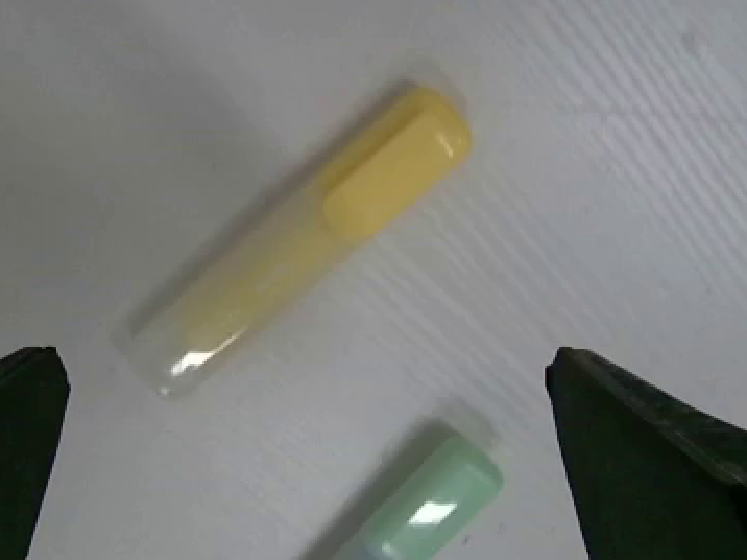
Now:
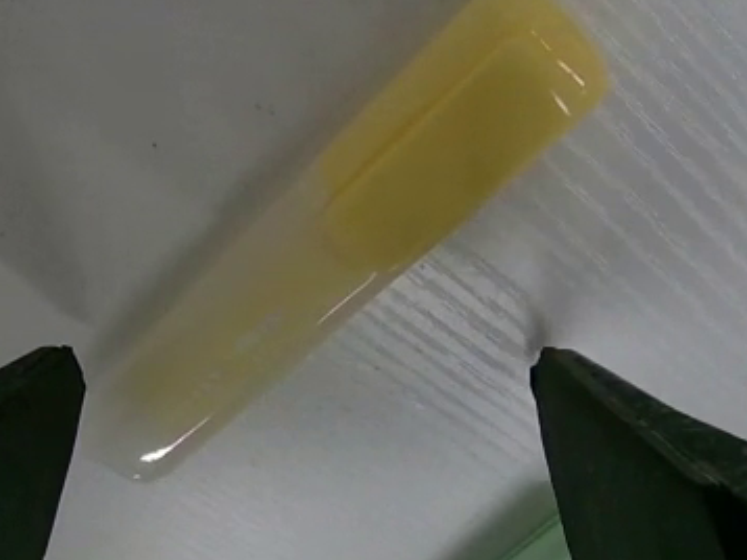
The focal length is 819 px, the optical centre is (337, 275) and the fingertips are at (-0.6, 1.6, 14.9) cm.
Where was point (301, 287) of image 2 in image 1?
[304, 249]
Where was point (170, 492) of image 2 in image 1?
[183, 412]
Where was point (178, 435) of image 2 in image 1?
[206, 353]
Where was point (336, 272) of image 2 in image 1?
[327, 241]
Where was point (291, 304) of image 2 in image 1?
[296, 260]
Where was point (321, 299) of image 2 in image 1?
[315, 259]
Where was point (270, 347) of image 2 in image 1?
[280, 288]
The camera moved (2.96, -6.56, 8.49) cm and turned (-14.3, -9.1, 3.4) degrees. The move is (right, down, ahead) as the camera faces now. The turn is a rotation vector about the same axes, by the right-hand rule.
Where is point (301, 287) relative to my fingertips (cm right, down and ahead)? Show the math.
Same point in image 1: (304, 249)
Lens distortion: small
Corrected for the turn = (304, 249) rotated by (14.3, 9.1, -3.4) degrees = (429, 35)
Disparity in y = 35 - 287 = -252 px
Pixels from centre = 35 - 275 = -240 px
Depth = (focal length * move down - pixels from centre * move ahead) / disparity = (819 * (-6.56) - (-240) * 8.49) / (-252) = (-5372.64 - (-2037.6)) / (-252) = -3335.04 / (-252) = 13.2 cm
Right of the camera = (x - centre x) * depth / focal length = (301 - 337) * 13.2 / 819 = -0.6 cm
Down from the camera = (y - centre y) * depth / focal length = (287 - 275) * 13.2 / 819 = 0.2 cm
Offset = (right, down, depth) - fingertips = (-0.6, 0.2, 13.2) - (-0.6, 1.6, 14.9) = (0.0, -1.4, -1.7) cm
Between the fingers? no
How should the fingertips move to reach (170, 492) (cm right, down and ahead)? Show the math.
Same point in image 1: (183, 412)
Lens distortion: small
Corrected for the turn = (183, 412) rotated by (14.3, 9.1, -3.4) degrees = (319, 210)
Disparity in y = 210 - 492 = -282 px
Pixels from centre = 210 - 275 = -65 px
Depth = (focal length * move down - pixels from centre * move ahead) / disparity = (819 * (-6.56) - (-65) * 8.49) / (-282) = (-5372.64 - (-551.85)) / (-282) = -4820.79 / (-282) = 17.1 cm
Right of the camera = (x - centre x) * depth / focal length = (170 - 337) * 17.1 / 819 = -3.5 cm
Down from the camera = (y - centre y) * depth / focal length = (492 - 275) * 17.1 / 819 = 4.5 cm
Offset = (right, down, depth) - fingertips = (-3.5, 4.5, 17.1) - (-0.6, 1.6, 14.9) = (-2.9, 2.9, 2.2) cm
Between the fingers? no
